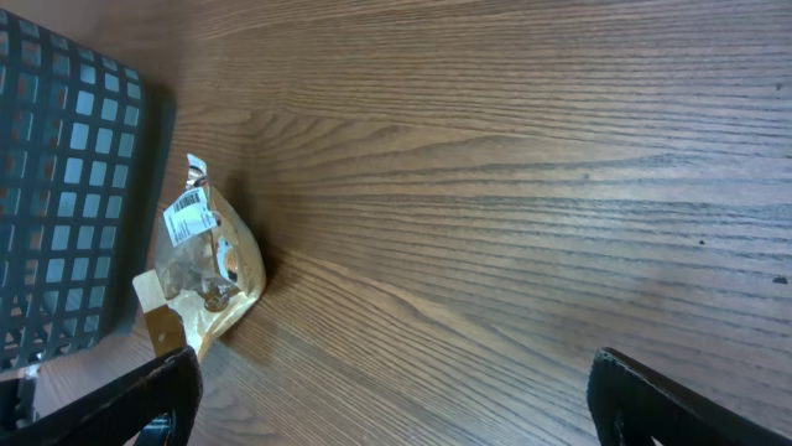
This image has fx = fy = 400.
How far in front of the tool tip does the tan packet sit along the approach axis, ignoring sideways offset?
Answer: 23.0 cm.
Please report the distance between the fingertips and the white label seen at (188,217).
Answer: 31.1 cm.
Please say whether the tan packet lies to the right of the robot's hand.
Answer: No.
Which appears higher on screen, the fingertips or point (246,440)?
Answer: The fingertips.
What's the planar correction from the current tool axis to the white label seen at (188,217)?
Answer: 17.9 cm left, 7.0 cm down.
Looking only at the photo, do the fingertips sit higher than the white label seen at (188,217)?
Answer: No.
